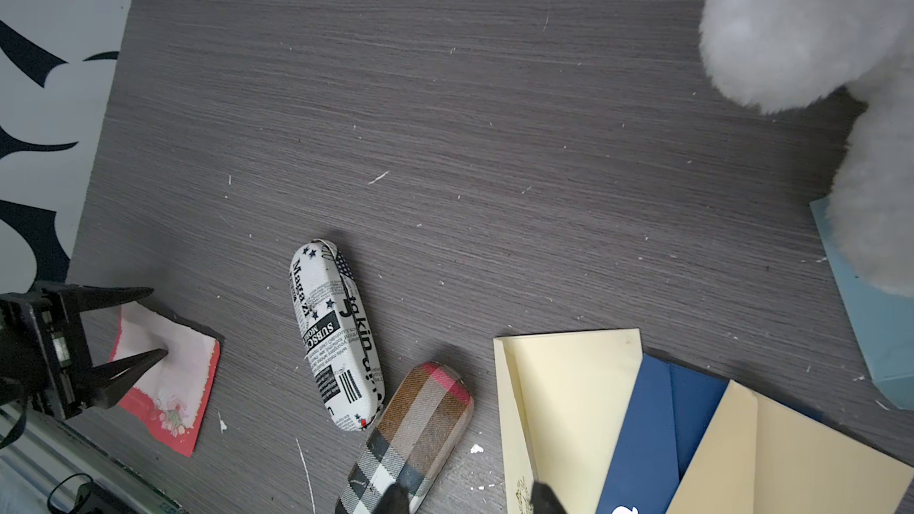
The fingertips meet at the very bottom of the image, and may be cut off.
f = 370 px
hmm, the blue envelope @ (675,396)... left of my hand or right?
right
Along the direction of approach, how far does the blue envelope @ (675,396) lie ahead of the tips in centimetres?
13.3 centimetres
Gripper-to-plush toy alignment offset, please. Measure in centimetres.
right: 17.2 centimetres, then up: 11.0 centimetres
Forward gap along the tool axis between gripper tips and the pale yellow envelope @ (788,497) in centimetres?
9.0 centimetres
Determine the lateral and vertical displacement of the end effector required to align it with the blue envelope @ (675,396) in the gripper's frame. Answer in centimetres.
right: 13.5 centimetres, then down: 8.3 centimetres
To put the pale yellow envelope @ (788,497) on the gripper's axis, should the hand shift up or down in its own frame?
down
